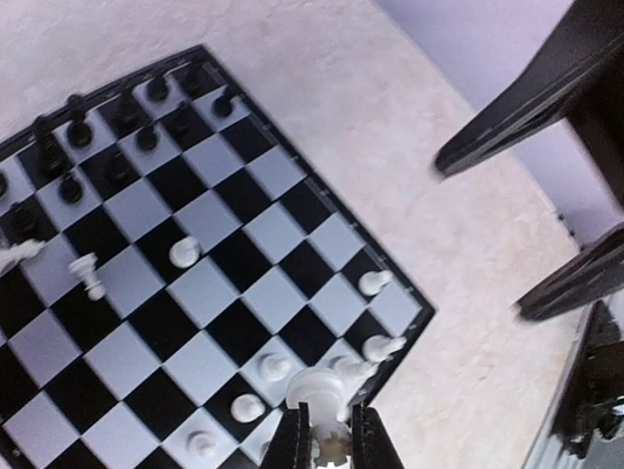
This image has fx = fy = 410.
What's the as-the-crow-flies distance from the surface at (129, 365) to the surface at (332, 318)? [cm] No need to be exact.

Approximately 13 cm.

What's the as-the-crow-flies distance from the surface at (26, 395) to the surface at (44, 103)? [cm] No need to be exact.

Approximately 20 cm.

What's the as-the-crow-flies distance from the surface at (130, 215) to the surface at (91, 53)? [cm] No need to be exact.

Approximately 15 cm.

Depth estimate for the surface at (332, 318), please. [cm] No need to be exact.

Estimated at 27 cm.

